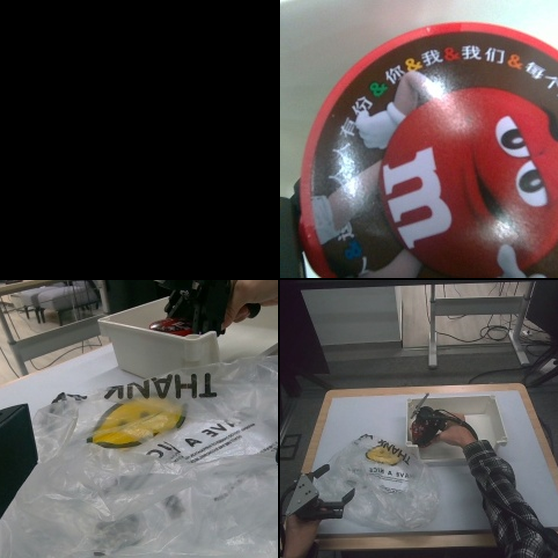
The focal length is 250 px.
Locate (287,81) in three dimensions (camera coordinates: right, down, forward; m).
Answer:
(-0.036, -0.016, 0.069)

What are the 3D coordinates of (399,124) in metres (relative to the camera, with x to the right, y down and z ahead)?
(-0.003, -0.003, 0.044)

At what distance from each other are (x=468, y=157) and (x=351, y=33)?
0.042m

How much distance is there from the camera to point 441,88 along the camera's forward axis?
0.149 feet

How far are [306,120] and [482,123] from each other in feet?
0.239

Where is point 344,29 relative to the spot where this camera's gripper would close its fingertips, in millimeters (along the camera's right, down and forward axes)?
(-28, -32, -53)

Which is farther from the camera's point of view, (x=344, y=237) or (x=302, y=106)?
(x=302, y=106)

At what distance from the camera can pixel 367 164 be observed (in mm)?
43

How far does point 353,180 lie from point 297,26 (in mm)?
35

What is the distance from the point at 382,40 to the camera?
67 millimetres

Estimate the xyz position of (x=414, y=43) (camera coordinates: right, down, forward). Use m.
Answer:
(-0.001, -0.018, 0.047)

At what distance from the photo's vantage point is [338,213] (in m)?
0.043

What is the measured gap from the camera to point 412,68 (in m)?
0.046

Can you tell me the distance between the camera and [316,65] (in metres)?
0.067

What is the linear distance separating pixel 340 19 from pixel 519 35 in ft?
0.124

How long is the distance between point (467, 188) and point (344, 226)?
0.021 m

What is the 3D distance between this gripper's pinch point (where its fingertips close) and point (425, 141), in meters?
0.070

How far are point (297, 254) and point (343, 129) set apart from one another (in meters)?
0.022

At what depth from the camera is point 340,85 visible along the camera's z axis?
0.047 meters

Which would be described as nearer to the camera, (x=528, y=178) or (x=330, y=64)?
(x=528, y=178)

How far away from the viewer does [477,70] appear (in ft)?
0.151

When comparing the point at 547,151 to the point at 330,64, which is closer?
the point at 547,151

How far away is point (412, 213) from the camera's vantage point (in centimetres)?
4.1
